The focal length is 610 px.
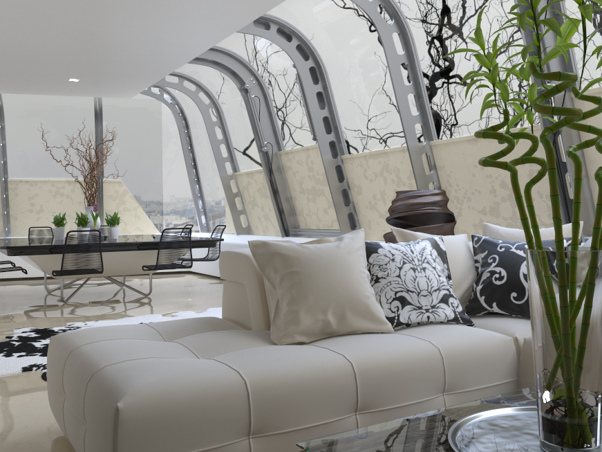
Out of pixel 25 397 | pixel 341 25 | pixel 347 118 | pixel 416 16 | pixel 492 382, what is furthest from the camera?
pixel 347 118

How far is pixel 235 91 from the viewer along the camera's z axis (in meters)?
9.08

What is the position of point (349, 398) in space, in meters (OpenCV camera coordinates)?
(0.19, 0.66, 2.37)

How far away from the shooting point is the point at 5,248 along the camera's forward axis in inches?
252

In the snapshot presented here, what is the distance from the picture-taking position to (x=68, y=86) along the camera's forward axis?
343 inches

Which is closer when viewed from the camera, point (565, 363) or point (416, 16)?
point (565, 363)

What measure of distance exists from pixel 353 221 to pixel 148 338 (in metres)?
4.80

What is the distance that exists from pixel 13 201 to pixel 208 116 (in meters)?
3.85

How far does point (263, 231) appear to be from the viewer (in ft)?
31.9

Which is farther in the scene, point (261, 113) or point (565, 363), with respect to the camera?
point (261, 113)

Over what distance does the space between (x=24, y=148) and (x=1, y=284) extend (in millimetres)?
2326

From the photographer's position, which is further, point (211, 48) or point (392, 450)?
point (211, 48)

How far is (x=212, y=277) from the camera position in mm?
10529

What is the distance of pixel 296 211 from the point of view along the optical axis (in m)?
8.61

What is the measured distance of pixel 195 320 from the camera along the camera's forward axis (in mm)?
3252

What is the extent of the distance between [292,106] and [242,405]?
20.4ft

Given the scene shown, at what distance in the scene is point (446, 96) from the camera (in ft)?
18.5

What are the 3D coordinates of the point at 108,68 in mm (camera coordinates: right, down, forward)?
(-2394, -1965, 7646)

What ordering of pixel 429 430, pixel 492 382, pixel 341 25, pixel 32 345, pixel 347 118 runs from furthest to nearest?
1. pixel 347 118
2. pixel 341 25
3. pixel 32 345
4. pixel 492 382
5. pixel 429 430

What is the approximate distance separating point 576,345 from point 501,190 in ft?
13.3

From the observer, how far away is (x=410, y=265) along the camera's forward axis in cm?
307

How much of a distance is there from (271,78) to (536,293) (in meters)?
6.95

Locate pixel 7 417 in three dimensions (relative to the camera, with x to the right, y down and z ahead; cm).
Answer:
(-154, 100, 329)
